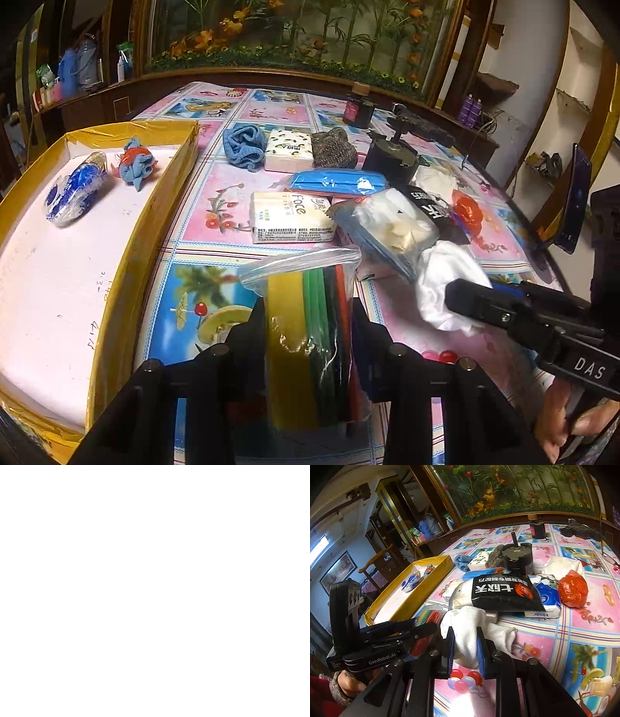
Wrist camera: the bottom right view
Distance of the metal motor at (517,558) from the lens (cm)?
17.3 cm
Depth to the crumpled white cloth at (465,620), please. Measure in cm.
11.8 cm
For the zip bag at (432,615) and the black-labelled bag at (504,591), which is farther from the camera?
the zip bag
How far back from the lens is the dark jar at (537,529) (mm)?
289 mm
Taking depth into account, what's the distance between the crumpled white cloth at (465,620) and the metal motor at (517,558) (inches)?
5.4 in
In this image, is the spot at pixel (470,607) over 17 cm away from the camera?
no
